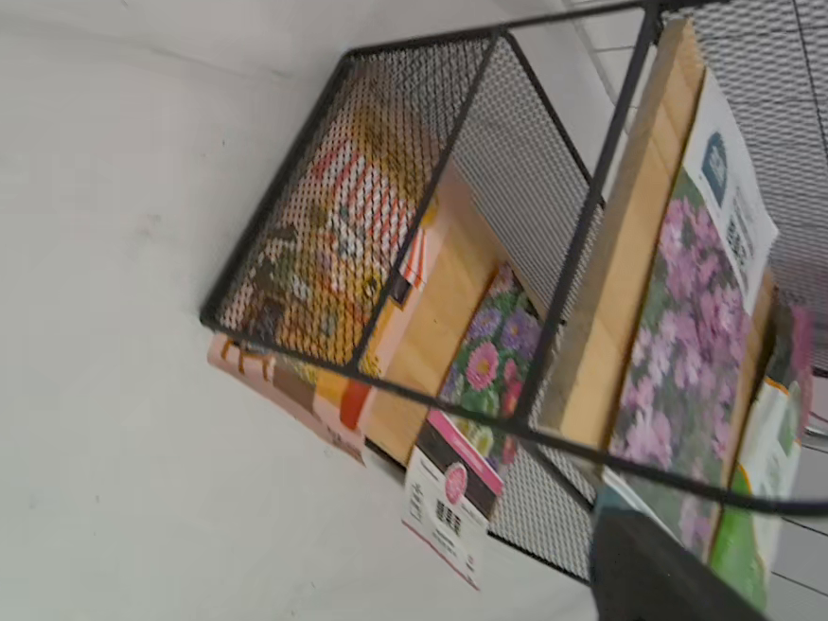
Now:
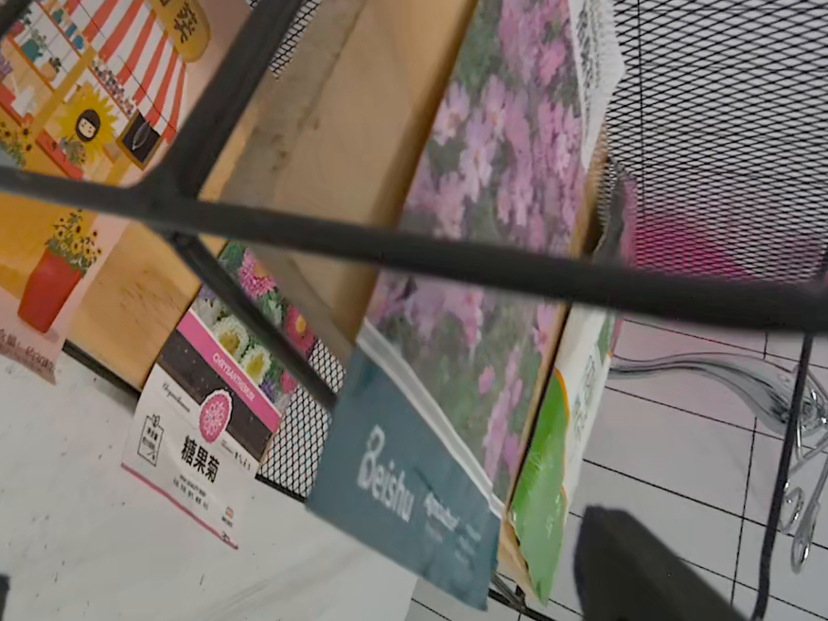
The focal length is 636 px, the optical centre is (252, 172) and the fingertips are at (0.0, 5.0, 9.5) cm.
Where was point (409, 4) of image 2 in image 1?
[612, 297]
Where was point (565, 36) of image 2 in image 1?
[717, 248]
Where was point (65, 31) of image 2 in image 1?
[358, 233]
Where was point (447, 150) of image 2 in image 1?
[640, 366]
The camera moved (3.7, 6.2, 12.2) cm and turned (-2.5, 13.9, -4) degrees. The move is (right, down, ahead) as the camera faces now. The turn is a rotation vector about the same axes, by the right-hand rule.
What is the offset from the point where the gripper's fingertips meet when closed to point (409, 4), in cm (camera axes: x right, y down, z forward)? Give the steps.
Match in image 1: (612, 297)
Lens distortion: small, but non-square pixels can throw off triangulation
Depth ≈ 11.4 cm
Right of the camera ≈ 2.8 cm
Down from the camera ≈ -2.8 cm
From the fingertips = (right, down, depth) − fingertips = (2.8, -2.8, 11.4) − (0.0, 5.0, 9.5) = (2.8, -7.8, 1.9) cm
Is that point where the fingertips would close? no
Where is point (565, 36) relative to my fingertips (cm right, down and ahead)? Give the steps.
Match in image 1: (717, 248)
Lens distortion: small, but non-square pixels can throw off triangulation
Depth ≈ 18.8 cm
Right of the camera ≈ 9.2 cm
Down from the camera ≈ -3.8 cm
From the fingertips = (right, down, depth) − fingertips = (9.2, -3.8, 18.8) − (0.0, 5.0, 9.5) = (9.2, -8.8, 9.3) cm
Is that point where the fingertips would close? no
